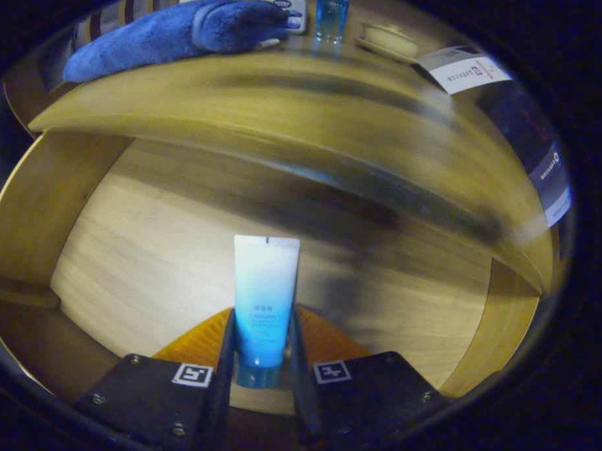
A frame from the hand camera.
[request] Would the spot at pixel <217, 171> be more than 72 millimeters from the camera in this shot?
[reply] yes
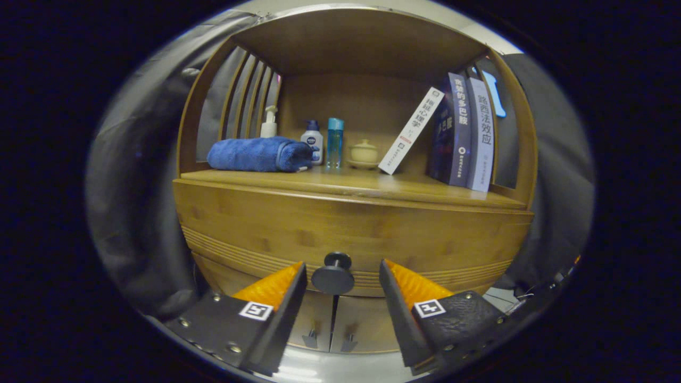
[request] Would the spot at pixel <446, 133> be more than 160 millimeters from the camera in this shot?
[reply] yes
